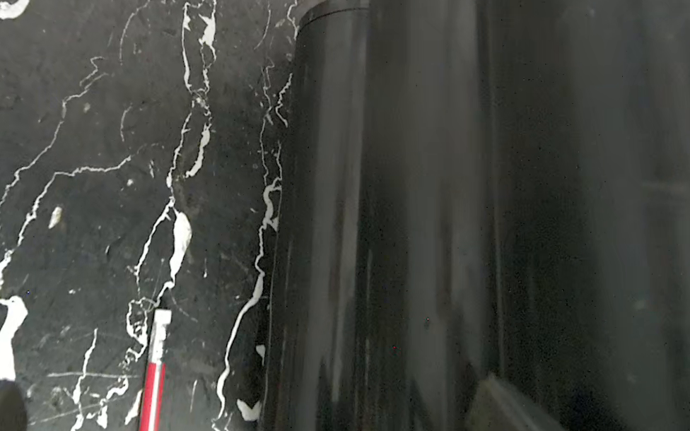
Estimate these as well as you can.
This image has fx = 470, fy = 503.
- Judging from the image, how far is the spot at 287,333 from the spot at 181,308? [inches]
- 1.9 inches.
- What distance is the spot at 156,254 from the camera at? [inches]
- 7.9 inches.
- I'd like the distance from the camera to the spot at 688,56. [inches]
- 4.2 inches.
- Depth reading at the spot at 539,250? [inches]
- 4.9 inches.
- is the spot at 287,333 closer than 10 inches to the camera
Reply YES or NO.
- YES.
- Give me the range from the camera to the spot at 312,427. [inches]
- 7.2 inches.
